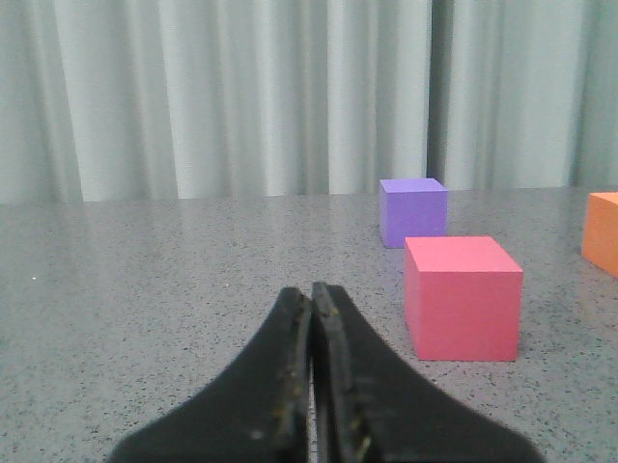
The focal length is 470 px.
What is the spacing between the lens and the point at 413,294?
0.308 meters

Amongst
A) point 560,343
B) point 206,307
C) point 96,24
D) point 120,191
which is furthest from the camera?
point 120,191

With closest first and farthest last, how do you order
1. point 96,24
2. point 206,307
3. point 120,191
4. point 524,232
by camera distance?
point 206,307, point 524,232, point 96,24, point 120,191

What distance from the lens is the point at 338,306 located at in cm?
10.6

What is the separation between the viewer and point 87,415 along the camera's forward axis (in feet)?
0.854

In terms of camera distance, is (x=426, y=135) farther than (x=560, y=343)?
Yes

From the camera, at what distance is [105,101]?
69.6 cm

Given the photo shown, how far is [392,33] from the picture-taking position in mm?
675

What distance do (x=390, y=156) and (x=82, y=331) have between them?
0.504m

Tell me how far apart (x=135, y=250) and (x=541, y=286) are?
39.7cm

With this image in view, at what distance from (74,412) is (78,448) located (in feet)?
0.099

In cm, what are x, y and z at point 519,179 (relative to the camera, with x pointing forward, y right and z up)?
(73.3, 32.2, 4.6)

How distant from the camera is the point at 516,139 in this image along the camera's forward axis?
0.719 metres

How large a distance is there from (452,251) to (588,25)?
21.38 inches

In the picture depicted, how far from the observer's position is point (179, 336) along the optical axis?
33.6 centimetres

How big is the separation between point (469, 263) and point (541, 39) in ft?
1.707

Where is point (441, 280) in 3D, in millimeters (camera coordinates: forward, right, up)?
(282, 78, -42)

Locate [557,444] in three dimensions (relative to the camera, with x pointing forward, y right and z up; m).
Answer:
(0.228, 0.119, -0.112)

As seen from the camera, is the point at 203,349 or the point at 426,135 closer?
the point at 203,349

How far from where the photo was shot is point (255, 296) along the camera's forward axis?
39.1cm

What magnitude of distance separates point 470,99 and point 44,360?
607 mm

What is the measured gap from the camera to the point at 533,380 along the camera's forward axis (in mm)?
275

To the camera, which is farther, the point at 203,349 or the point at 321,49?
the point at 321,49
